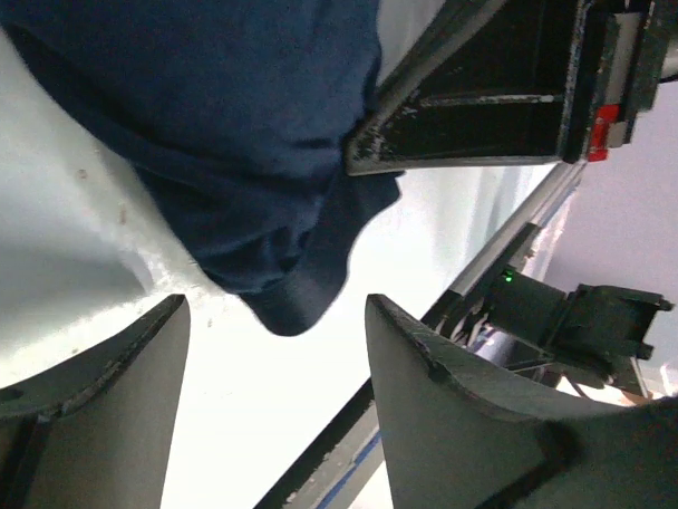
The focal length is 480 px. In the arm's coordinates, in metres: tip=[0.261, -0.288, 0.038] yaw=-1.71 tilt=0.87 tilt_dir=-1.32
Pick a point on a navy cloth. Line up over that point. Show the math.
Navy cloth: at (210, 69)
Spot straight below the gripper: (235, 281)
Gap right in the picture: about -0.005 m
Gap up in the picture: about 0.069 m
Picture right, in the arm's axes = (cos(yaw), sin(yaw)) = (cos(-1.71), sin(-1.71)) = (-0.139, -0.990)
Picture up, in the arm's axes = (-sin(yaw), cos(yaw)) = (0.990, -0.139)
Move = gap right * picture right + gap up * picture up = -0.005 * (-0.139, -0.990) + 0.069 * (0.990, -0.139) = (0.069, -0.005) m
Target = tip + move = (0.261, -0.288) + (0.069, -0.005) = (0.330, -0.293) m
Length of the move = sqrt(0.069^2 + (-0.005)^2) = 0.069 m
Lined up before the move (within 0.02 m)? 0.069 >= 0.02, so no
